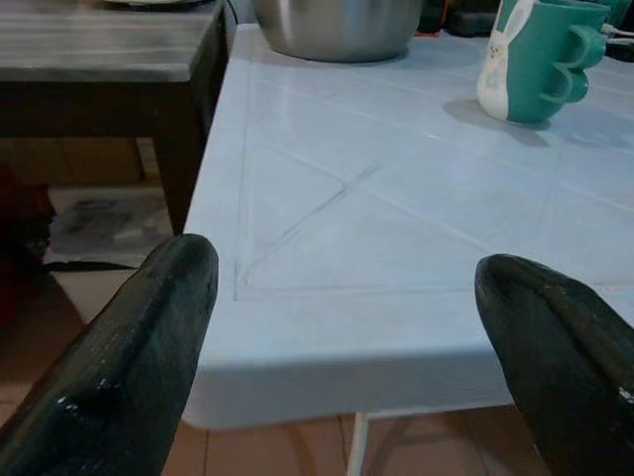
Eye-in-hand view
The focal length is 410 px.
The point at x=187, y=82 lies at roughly 19 in from the camera.
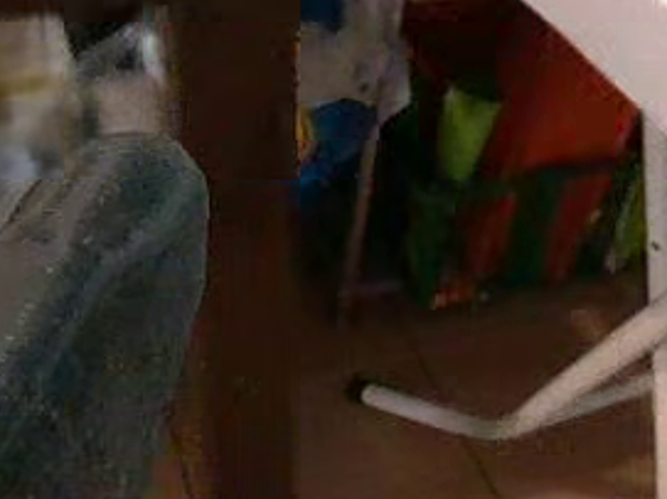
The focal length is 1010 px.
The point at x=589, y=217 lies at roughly 44 in from the camera.
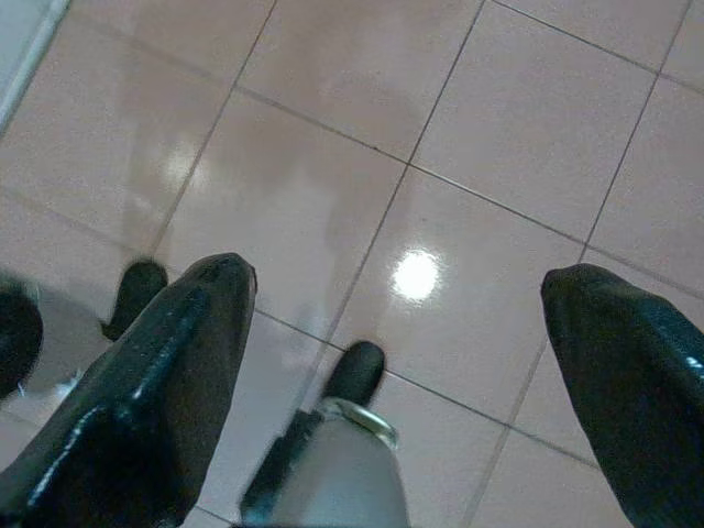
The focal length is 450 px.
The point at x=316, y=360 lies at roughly 26 in from the camera.
